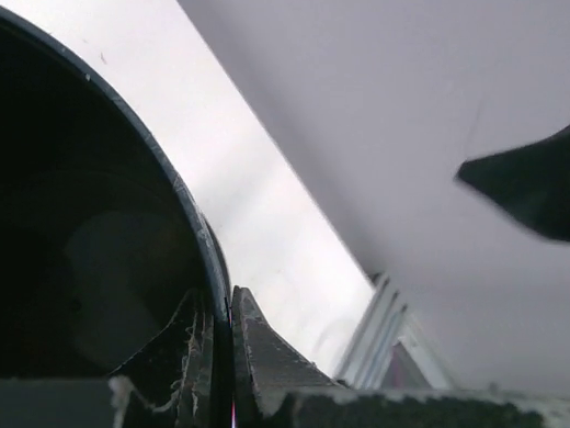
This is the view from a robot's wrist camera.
From where this photo was taken, how far away is pixel 237,192? Round it. Its depth is about 0.63 m.
How far is pixel 563,48 away from pixel 301,47? Round it. roughly 0.30 m
Camera distance of pixel 69,221? Round it. That's 0.20 m.
What depth does the camera see pixel 385,173 at? Round it. I'd estimate 0.72 m.
